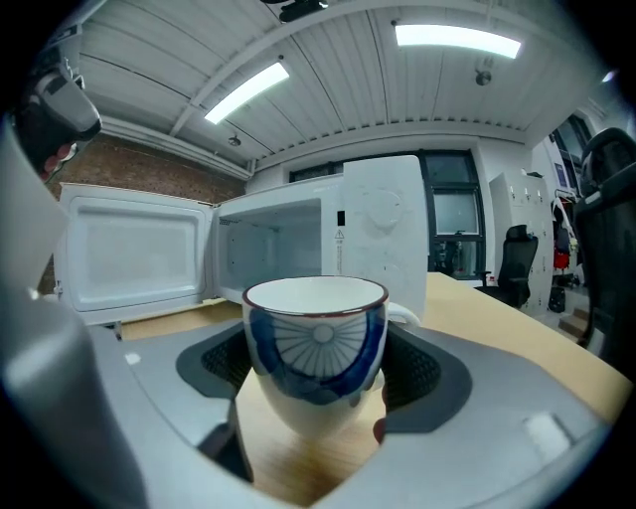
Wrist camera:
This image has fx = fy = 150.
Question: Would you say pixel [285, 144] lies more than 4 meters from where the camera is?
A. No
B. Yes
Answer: A

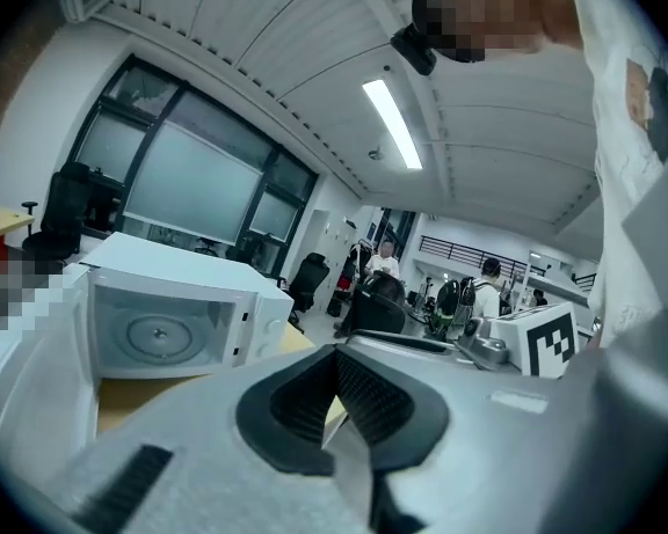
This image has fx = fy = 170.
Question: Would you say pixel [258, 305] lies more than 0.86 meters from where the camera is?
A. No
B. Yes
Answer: A

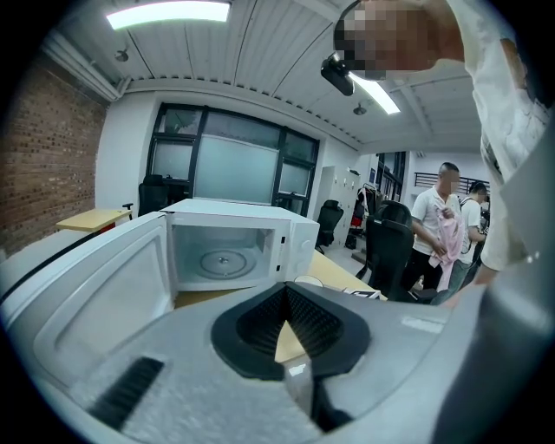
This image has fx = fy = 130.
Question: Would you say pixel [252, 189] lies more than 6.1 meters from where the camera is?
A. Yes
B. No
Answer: B

